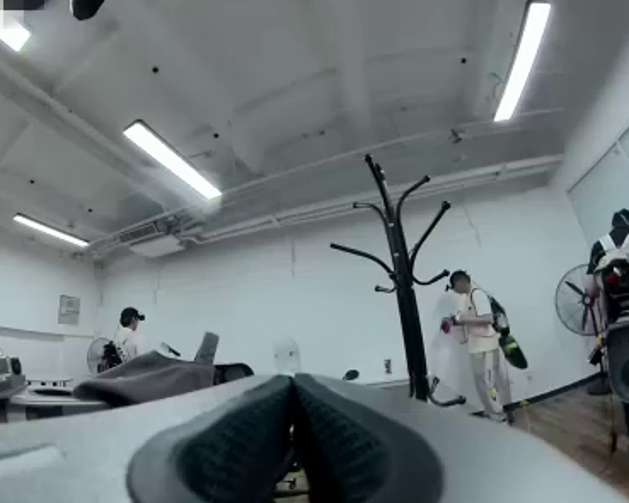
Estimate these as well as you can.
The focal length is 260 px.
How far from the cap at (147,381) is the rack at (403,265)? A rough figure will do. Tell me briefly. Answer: Looks like 70 centimetres.
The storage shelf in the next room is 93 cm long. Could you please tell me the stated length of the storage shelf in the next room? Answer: 93 cm
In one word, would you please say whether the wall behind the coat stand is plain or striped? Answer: Plain
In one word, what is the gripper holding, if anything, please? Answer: Nothing
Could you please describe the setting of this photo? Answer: It is an indoor room with white walls, a grey ceiling and long ceiling lights.
